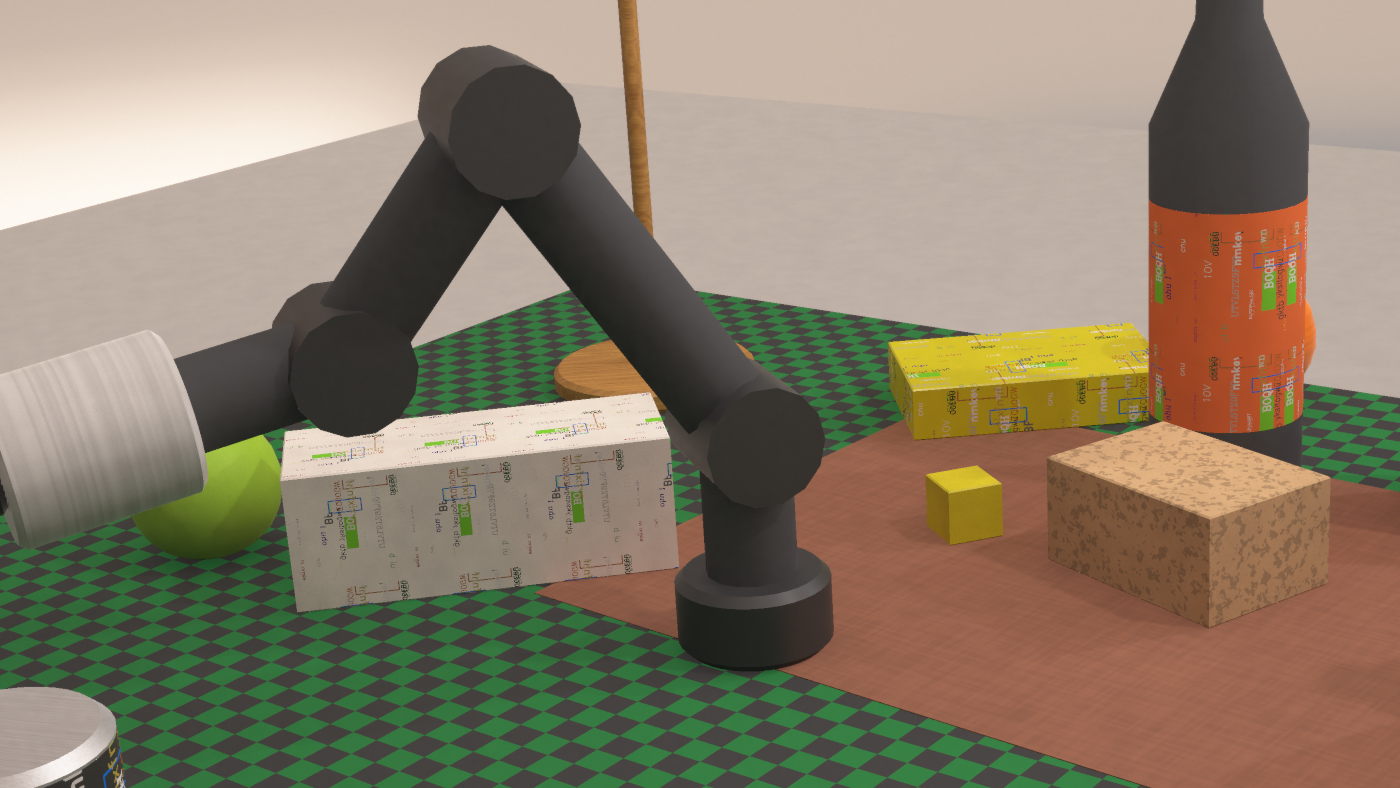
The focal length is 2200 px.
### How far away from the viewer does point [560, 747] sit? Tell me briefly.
It's 89.3 centimeters away.

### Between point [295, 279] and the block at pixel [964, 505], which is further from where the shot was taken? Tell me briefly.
Point [295, 279] is more distant.

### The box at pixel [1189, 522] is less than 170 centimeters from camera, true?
yes

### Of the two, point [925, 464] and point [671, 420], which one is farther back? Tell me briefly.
I think point [925, 464].

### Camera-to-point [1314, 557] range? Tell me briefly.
That's 98.7 centimeters.

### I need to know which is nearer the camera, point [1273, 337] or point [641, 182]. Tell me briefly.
Closer: point [1273, 337]

